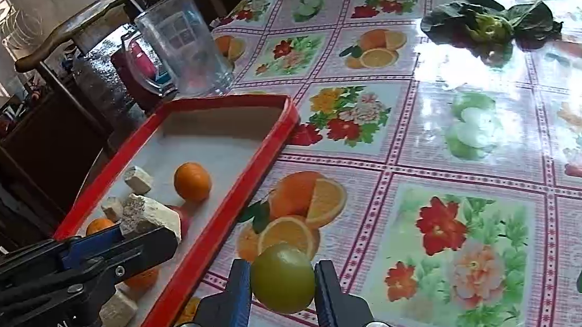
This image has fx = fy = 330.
true width of the orange seen at 191,180: 33 mm
direct distance the tray seen at 235,135–the small yellow-green round fruit seen at 282,270: 245 mm
the orange seen at 191,180 depth value: 268 mm
